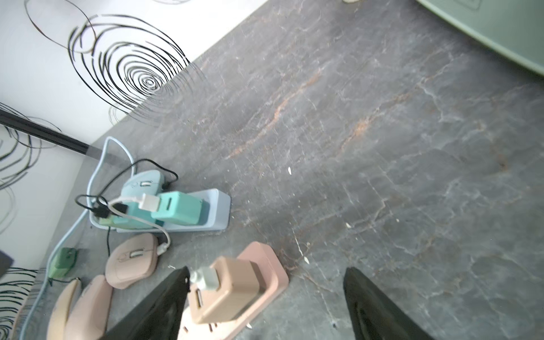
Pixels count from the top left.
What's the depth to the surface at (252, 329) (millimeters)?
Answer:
It's roughly 180 millimeters from the lens.
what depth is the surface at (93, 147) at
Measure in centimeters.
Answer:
Around 68 centimeters.
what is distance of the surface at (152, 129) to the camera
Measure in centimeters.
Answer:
Close to 47 centimeters.
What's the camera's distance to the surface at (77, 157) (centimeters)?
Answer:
Maybe 72 centimeters.
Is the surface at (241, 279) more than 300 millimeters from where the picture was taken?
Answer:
no
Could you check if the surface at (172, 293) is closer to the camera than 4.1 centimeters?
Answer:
no
